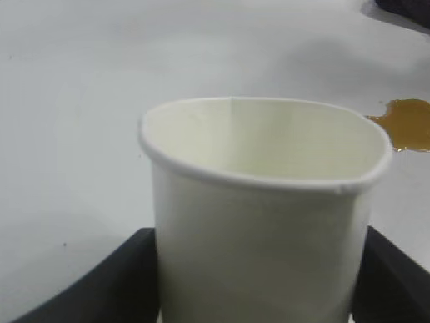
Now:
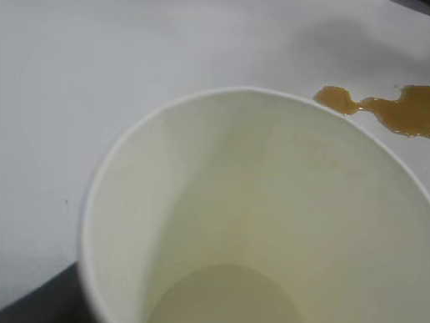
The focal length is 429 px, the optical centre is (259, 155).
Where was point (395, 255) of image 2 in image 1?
moved
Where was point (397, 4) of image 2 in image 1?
[378, 21]
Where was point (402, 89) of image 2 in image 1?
[387, 105]
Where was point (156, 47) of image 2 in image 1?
[144, 85]
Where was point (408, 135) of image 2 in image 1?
[397, 150]
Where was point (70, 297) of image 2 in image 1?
on the gripper
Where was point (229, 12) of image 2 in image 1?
[214, 44]
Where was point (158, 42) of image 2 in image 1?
[146, 80]
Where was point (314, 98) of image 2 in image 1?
hidden
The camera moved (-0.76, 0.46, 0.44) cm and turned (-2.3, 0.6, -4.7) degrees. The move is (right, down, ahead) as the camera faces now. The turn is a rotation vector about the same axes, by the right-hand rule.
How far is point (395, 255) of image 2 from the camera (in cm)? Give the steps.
Match in image 1: it moved, so can't triangulate
Estimated depth ≈ 10.3 cm
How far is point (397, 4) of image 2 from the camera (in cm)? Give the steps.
Match in image 1: (378, 21)
Lens distortion: small
Without the rotation = (378, 21) rotated by (2.3, -0.6, 4.7) degrees = (386, 12)
Shift in x = 386 − 397 = -11 px
Pixels from centre = 386 − 259 = 127 px
Depth = (focal length × move right − pixels from centre × move ahead) / shift = (429 × (-0.76) − 127 × 0.44) / (-11) = (-326.04 − 55.88) / (-11) = -381.92 / (-11) = 34.7 cm
